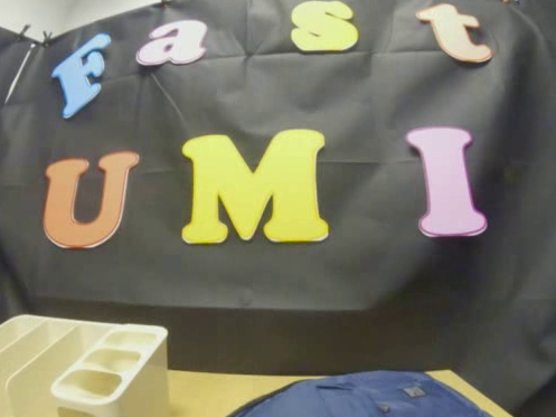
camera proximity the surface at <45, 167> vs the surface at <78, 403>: The surface at <78, 403>.
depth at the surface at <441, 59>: 88.6 cm.
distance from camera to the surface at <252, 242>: 83.8 cm.
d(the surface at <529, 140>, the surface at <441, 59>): 35.1 cm.
